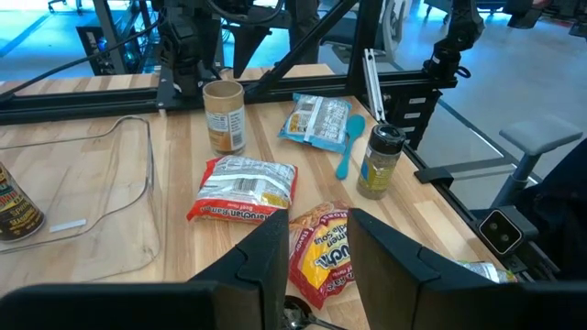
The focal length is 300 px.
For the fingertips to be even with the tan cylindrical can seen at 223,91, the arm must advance 36.9 cm.
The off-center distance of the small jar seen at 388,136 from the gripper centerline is 10.8 cm to the right.
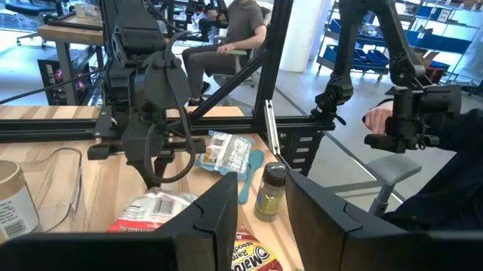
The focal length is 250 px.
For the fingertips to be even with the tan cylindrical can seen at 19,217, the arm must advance 16.4 cm.
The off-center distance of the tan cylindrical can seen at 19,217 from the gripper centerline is 30.4 cm to the left.
